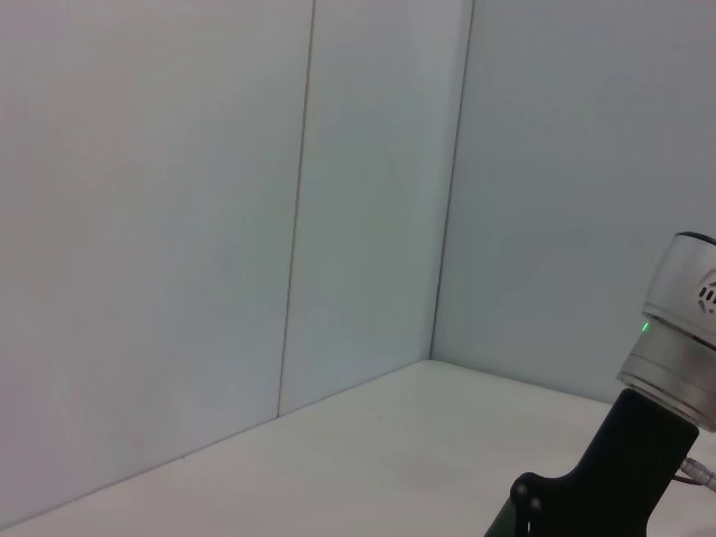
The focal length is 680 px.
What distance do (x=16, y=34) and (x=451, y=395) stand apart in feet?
2.17

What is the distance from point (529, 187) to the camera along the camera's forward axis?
960 millimetres

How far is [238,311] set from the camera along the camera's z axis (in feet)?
2.16

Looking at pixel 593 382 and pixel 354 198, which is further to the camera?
pixel 593 382

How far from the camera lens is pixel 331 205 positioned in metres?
0.76

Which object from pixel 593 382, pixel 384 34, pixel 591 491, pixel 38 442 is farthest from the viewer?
pixel 593 382

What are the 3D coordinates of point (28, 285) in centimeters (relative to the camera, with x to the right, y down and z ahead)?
(-21.7, 1.0, 46.4)

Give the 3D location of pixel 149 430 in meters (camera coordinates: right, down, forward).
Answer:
(-0.171, 0.136, 0.585)

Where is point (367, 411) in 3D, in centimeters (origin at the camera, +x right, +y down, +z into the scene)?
(2.0, 16.6, 80.6)

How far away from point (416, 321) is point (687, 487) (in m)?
0.42

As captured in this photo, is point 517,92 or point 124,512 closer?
point 124,512

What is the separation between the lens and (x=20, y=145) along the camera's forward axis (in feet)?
1.45

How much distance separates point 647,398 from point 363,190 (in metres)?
0.47

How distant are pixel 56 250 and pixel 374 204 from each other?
438 mm

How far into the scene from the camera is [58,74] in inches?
17.93

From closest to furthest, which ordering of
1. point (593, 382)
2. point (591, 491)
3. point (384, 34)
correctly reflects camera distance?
point (591, 491)
point (384, 34)
point (593, 382)

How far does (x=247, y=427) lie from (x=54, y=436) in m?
0.23

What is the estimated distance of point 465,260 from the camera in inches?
40.23

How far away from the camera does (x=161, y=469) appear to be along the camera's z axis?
1.979 ft

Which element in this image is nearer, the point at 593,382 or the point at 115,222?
the point at 115,222

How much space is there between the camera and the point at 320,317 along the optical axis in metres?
0.78

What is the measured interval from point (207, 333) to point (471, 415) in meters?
0.37

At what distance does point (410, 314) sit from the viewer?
38.78 inches
